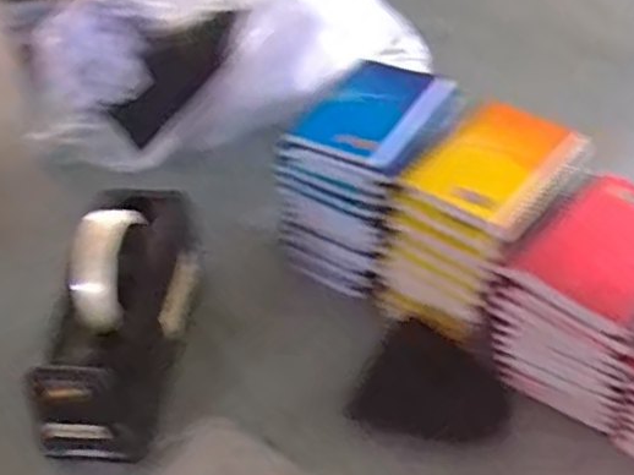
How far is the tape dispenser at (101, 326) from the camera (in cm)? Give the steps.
Edge pixels: (154, 190), (73, 458)
Physical span ≈ 21.3 cm
Apparent span = sqrt((154 - 73)^2 + (458 - 190)^2) = 280 px
Focal length ≈ 760 px
Distance = focal length * physical span / apparent span = 760 * 21.3 / 280 = 57.8 cm
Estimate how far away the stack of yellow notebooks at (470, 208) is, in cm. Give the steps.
Edge pixels: (530, 113), (394, 319)
Physical span ≈ 19.9 cm
Apparent span = sqrt((530 - 394)^2 + (319 - 113)^2) = 247 px
Distance = focal length * physical span / apparent span = 760 * 19.9 / 247 = 61.2 cm
